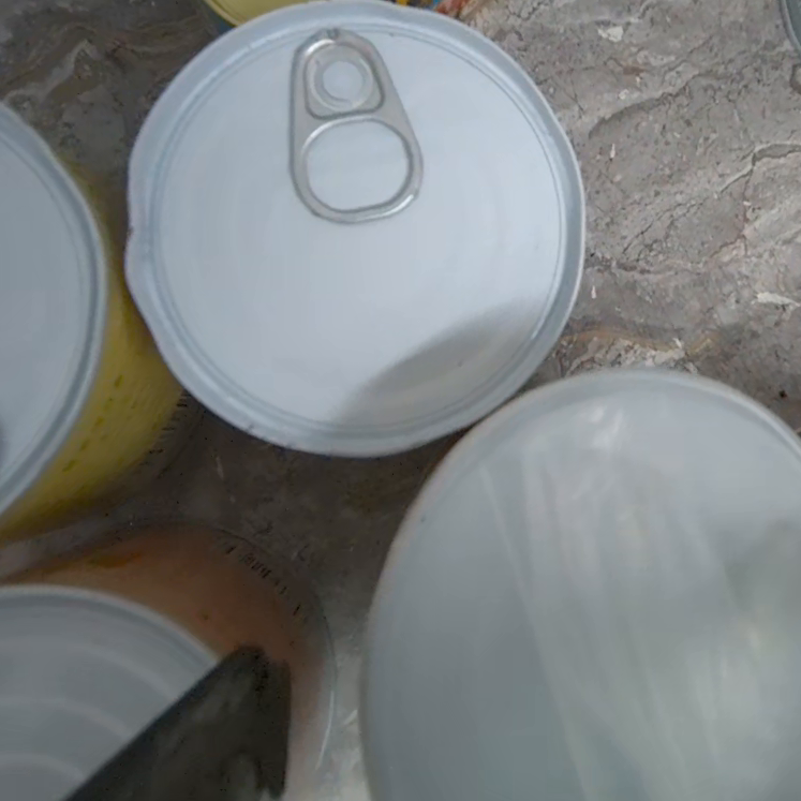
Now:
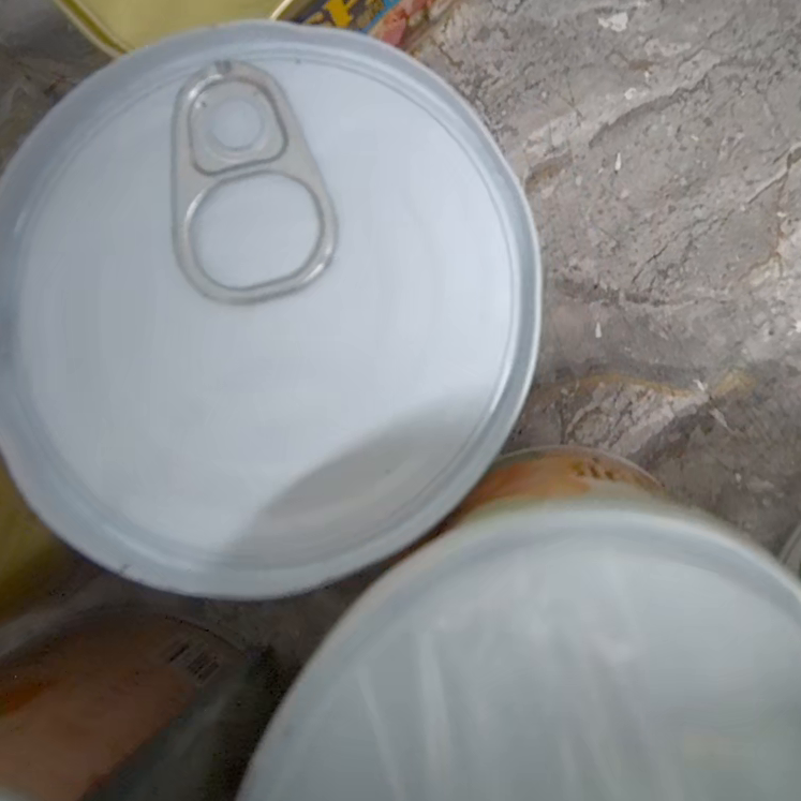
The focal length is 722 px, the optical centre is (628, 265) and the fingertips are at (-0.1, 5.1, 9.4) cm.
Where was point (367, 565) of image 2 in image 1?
[445, 434]
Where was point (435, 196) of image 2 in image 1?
[499, 150]
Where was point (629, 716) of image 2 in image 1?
[678, 517]
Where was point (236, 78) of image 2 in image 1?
[343, 43]
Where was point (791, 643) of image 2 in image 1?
[791, 475]
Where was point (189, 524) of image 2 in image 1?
[299, 399]
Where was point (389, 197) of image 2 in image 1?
[463, 148]
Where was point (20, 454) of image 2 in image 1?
[162, 333]
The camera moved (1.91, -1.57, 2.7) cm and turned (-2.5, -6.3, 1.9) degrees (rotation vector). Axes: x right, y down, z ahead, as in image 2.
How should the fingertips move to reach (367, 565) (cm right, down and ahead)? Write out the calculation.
Match in image 1: (445, 434)
Lens distortion: small
Corrected for the turn = (445, 434) rotated by (2.5, 6.3, -1.9) degrees = (534, 402)
Shift in x = 534 - 367 = 167 px
Pixels from centre = 534 - 628 = -94 px
Depth = (focal length * move right - pixels from centre * move ahead) / shift = (722 * 1.91 - (-94) * 2.7) / 167 = (1379.02 - (-253.8)) / 167 = 1632.82 / 167 = 9.8 cm
Right of the camera ≈ -3.5 cm
Down from the camera ≈ 3.8 cm
Offset = (right, down, depth) - fingertips = (-3.5, 3.8, 9.8) - (-0.1, 5.1, 9.4) = (-3.4, -1.3, 0.4) cm
Would closing now pinch that exact spot? maybe
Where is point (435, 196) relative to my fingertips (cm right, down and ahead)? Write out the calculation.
Match in image 1: (499, 150)
Lens distortion: small
Corrected for the turn = (499, 150) rotated by (2.5, 6.3, -1.9) degrees = (575, 122)
Shift in x = 575 - 435 = 140 px
Pixels from centre = 575 - 628 = -53 px
Depth = (focal length * move right - pixels from centre * move ahead) / shift = (722 * 1.91 - (-53) * 2.7) / 140 = (1379.02 - (-143.1)) / 140 = 1522.12 / 140 = 10.9 cm
Right of the camera = (x - centre x) * depth / focal length = (435 - 628) * 10.9 / 722 = -2.9 cm
Down from the camera = (y - centre y) * depth / focal length = (196 - 265) * 10.9 / 722 = -1.0 cm
Offset = (right, down, depth) - fingertips = (-2.9, -1.0, 10.9) - (-0.1, 5.1, 9.4) = (-2.8, -6.1, 1.5) cm
Would closing now pinch that exact spot? no
